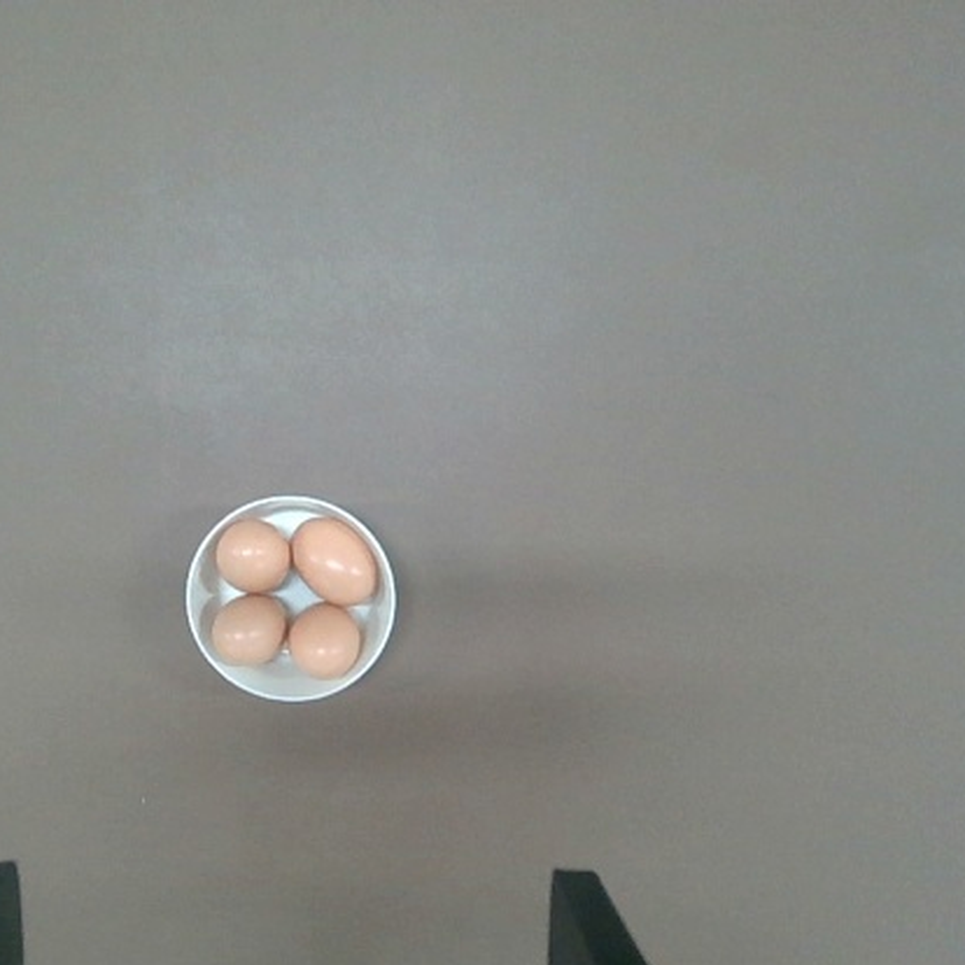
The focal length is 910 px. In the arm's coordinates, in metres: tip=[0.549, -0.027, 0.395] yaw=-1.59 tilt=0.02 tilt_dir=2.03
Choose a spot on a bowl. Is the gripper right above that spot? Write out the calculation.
Bowl: at (278, 681)
Spot straight below the gripper: (341, 589)
Error right in the image ≈ -0.038 m
Error up in the image ≈ -0.056 m
Image right, in the arm's axes = (cos(yaw), sin(yaw)) = (cos(-1.59), sin(-1.59)) = (-0.019, -1.000)
Image up, in the arm's axes = (-sin(yaw), cos(yaw)) = (1.000, -0.019)
Move = error right × image right + error up × image up = -0.038 × (-0.019, -1.000) + (-0.056) × (1.000, -0.019) = (-0.055, 0.039) m
Goal = tip + move = (0.549, -0.027) + (-0.055, 0.039) = (0.494, 0.012) m
Length of the move = √((-0.055)² + 0.039²) = 0.067 m
Lined up (within 0.02 m)? 0.067 ≥ 0.02, so no
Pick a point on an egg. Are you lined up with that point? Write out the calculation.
Egg: at (334, 560)
Spot straight below the gripper: (341, 589)
Error right in the image ≈ -0.004 m
Error up in the image ≈ 0.017 m
Image right, in the arm's axes = (cos(yaw), sin(yaw)) = (cos(-1.59), sin(-1.59)) = (-0.019, -1.000)
Image up, in the arm's axes = (-sin(yaw), cos(yaw)) = (1.000, -0.019)
Move = error right × image right + error up × image up = -0.004 × (-0.019, -1.000) + 0.017 × (1.000, -0.019) = (0.017, 0.004) m
Goal = tip + move = (0.549, -0.027) + (0.017, 0.004) = (0.566, -0.023) m
Length of the move = √(0.017² + 0.004²) = 0.017 m
Lined up (within 0.02 m)? 0.017 < 0.02, so yes
